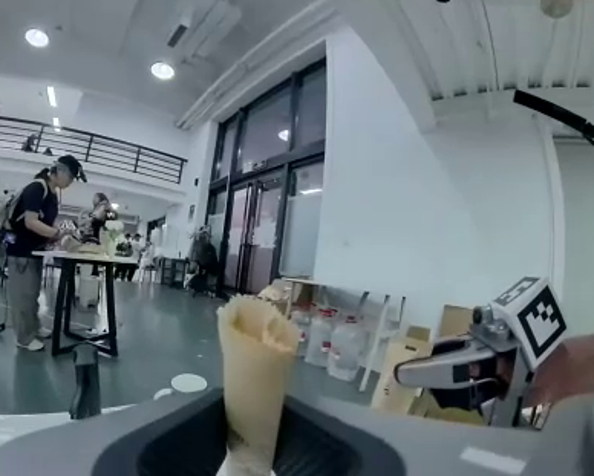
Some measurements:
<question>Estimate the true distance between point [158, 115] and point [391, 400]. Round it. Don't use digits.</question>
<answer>seven hundred seventy-seven centimetres</answer>
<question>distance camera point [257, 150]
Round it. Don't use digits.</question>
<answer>four hundred seventy-four centimetres</answer>
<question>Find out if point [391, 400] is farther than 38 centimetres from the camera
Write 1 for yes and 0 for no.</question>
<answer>0</answer>
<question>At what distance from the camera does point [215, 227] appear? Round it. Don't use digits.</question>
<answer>five hundred fifteen centimetres</answer>
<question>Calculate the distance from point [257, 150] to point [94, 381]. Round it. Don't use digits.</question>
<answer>four hundred ninety-eight centimetres</answer>
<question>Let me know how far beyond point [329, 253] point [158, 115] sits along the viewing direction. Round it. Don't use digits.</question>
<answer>two hundred eighty-nine centimetres</answer>
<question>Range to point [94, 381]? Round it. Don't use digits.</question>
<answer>twenty-four centimetres</answer>
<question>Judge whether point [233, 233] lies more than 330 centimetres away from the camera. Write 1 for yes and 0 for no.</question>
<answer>1</answer>
